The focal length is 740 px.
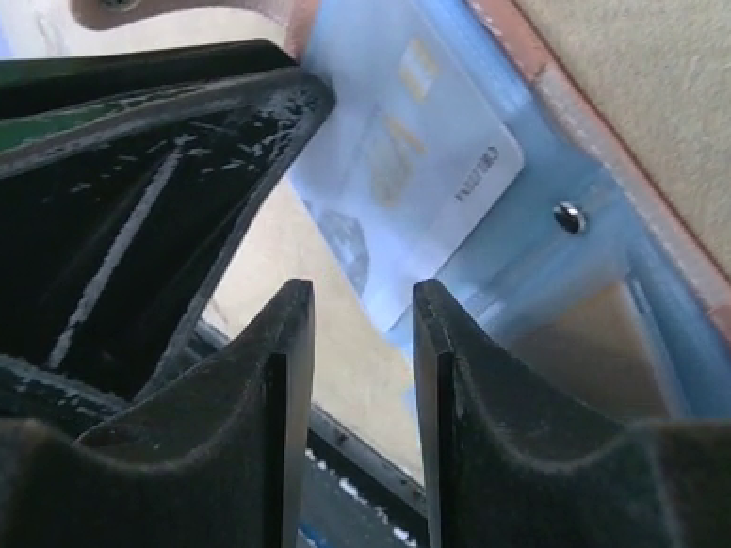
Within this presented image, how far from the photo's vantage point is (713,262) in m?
0.105

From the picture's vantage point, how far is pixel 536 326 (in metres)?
0.140

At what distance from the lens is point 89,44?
366 mm

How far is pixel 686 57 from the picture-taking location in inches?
3.70

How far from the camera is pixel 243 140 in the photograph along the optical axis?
15.1cm

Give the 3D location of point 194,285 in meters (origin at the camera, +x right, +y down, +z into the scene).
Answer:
(-0.036, 0.002, 0.159)

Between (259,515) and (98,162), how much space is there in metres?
0.082

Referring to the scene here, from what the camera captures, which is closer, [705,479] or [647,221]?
[705,479]

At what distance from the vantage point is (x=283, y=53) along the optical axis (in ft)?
0.547

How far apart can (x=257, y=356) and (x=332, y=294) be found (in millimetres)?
130

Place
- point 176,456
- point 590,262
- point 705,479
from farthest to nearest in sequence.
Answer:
point 590,262, point 176,456, point 705,479

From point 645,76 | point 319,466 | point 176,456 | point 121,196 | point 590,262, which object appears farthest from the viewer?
point 319,466

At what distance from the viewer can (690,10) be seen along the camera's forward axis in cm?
9.1

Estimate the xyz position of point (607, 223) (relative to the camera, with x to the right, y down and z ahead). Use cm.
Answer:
(3.7, -0.8, 11.4)

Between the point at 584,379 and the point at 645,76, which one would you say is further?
the point at 584,379

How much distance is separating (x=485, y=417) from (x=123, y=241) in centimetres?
9.1

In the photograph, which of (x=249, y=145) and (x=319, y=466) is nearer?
(x=249, y=145)

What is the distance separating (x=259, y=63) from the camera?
16.3 cm

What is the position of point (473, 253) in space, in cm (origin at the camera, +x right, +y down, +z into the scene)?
(2.1, -0.4, 14.4)

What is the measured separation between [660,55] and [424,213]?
63 millimetres

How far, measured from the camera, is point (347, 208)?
17.9 cm

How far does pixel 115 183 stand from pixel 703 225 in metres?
0.102

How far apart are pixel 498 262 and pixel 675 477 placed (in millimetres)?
107
